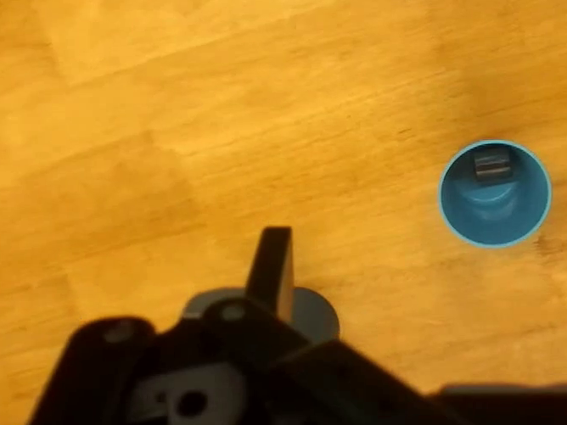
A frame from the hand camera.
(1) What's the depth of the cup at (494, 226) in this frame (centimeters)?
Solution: 48.0
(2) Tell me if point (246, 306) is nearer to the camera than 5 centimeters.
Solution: no
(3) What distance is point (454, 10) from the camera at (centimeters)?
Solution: 47.0
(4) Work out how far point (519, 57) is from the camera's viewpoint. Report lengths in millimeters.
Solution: 467
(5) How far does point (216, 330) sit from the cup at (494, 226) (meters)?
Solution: 0.409
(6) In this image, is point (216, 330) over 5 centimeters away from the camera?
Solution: yes
